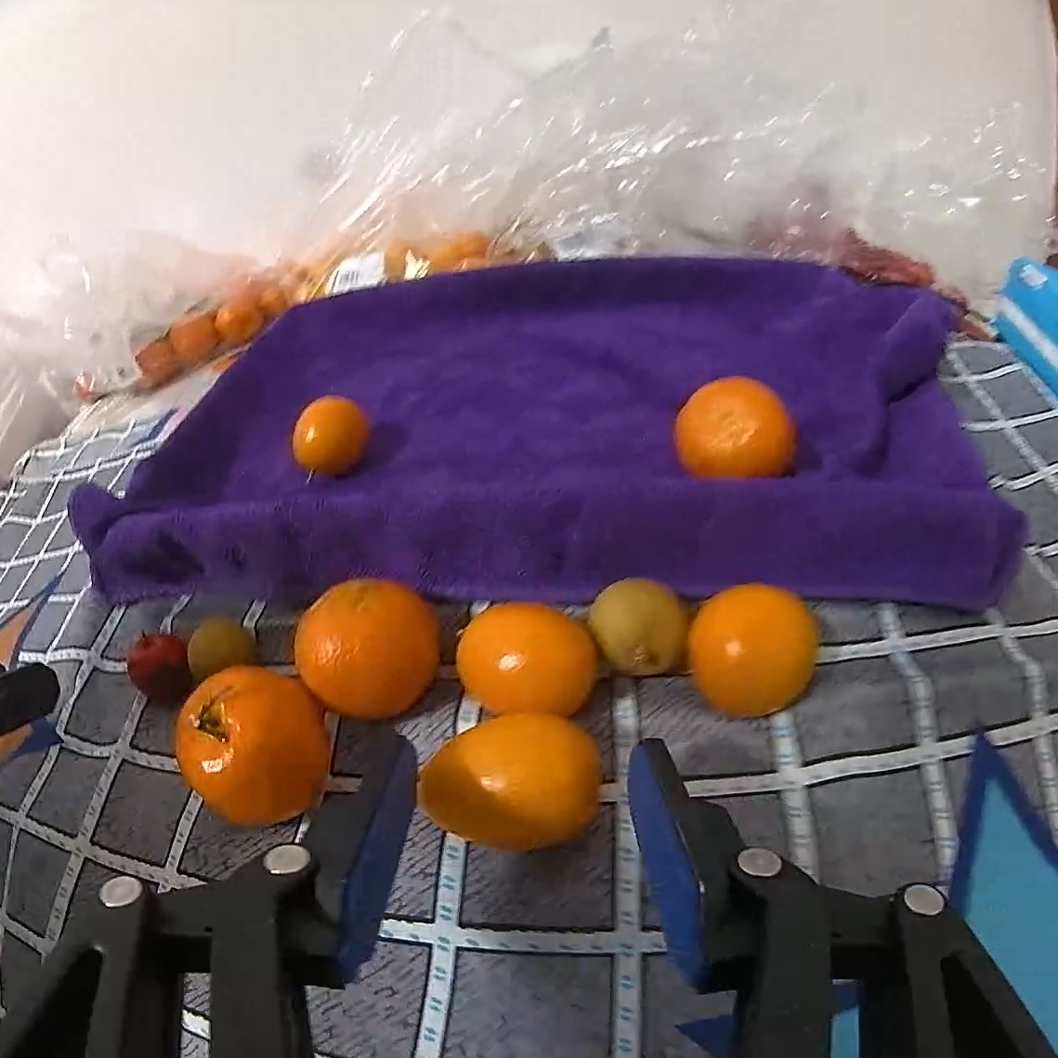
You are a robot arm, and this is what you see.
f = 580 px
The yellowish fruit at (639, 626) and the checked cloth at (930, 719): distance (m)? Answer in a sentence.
As the crow flies, the yellowish fruit at (639, 626) to the checked cloth at (930, 719) is 0.088 meters.
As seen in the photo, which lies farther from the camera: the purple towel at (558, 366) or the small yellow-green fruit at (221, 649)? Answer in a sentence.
Of the purple towel at (558, 366) and the small yellow-green fruit at (221, 649), the one with the larger depth is the purple towel.
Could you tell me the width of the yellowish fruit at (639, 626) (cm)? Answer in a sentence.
The real width of the yellowish fruit at (639, 626) is roughly 2.6 centimeters.
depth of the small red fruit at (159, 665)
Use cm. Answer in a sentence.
The small red fruit at (159, 665) has a depth from the camera of 16.7 centimeters.
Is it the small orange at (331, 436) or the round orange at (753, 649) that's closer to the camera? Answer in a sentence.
Between the small orange at (331, 436) and the round orange at (753, 649), the one more in the foreground is the round orange.
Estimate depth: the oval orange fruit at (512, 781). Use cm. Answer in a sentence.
The oval orange fruit at (512, 781) sits 11.8 centimeters from the camera.
